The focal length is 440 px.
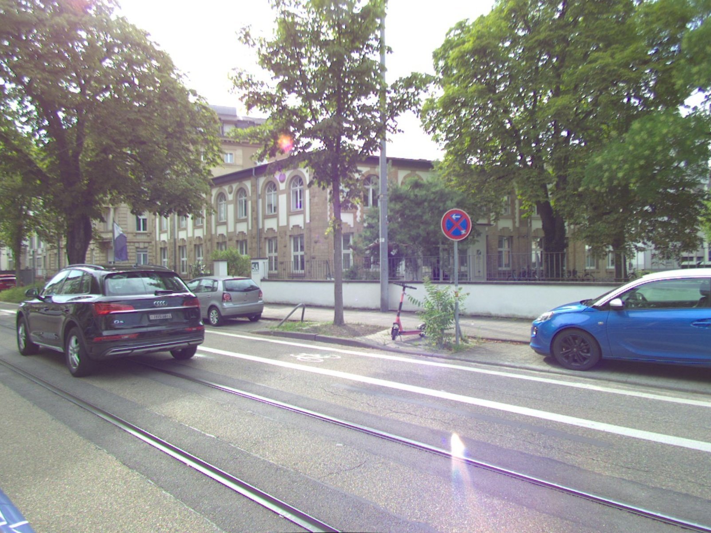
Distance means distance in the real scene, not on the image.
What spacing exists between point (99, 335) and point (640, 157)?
16.7 metres

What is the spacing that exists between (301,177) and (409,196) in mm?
8035

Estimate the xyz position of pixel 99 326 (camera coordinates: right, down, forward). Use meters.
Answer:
(-3.50, 0.80, 5.89)

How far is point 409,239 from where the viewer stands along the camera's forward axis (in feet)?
65.4

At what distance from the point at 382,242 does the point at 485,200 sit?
603 cm

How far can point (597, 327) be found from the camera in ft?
21.8

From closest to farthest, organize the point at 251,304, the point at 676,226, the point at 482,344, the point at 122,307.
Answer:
the point at 122,307, the point at 482,344, the point at 251,304, the point at 676,226

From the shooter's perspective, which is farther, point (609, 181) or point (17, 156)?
point (17, 156)

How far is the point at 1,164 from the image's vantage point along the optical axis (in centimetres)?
2225

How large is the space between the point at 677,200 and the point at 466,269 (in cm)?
1337

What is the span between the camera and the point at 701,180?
1453cm

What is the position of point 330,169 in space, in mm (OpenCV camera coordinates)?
(-627, -2305, 10793)

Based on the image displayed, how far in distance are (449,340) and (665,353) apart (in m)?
3.68

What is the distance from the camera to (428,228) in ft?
65.1

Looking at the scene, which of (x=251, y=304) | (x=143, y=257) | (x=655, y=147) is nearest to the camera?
(x=251, y=304)

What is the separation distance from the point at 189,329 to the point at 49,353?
11.1ft

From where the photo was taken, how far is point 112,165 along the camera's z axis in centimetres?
1883

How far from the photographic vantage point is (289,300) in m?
17.9

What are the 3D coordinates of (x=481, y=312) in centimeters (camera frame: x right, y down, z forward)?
(355, 126, 1276)

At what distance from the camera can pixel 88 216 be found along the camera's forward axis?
21544 mm

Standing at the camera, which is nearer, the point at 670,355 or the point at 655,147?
the point at 670,355

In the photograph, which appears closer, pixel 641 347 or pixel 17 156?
pixel 641 347

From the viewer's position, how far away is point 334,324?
10.9 metres
